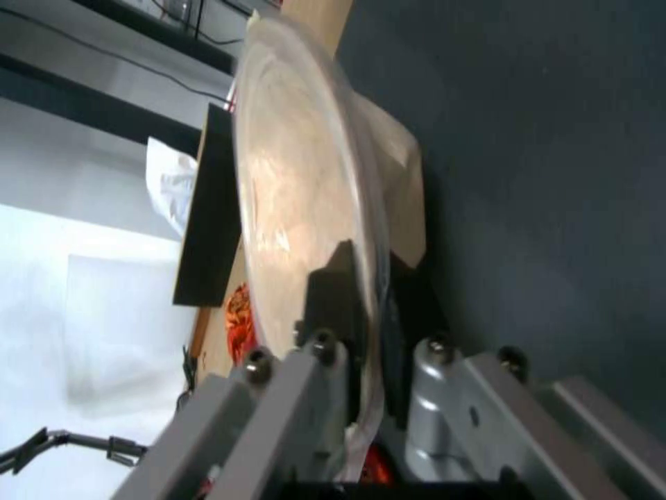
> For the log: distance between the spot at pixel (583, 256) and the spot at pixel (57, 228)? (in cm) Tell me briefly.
My estimate is 65.9 cm.
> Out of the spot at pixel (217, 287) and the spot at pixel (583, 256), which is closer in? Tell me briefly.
The spot at pixel (583, 256) is the nearer one.
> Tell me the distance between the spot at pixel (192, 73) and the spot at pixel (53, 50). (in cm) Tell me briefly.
Roughly 33.7 cm in a straight line.
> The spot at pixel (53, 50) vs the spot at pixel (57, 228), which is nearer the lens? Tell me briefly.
The spot at pixel (57, 228) is nearer.
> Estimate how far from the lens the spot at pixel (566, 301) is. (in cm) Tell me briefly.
Maybe 11.5 cm.
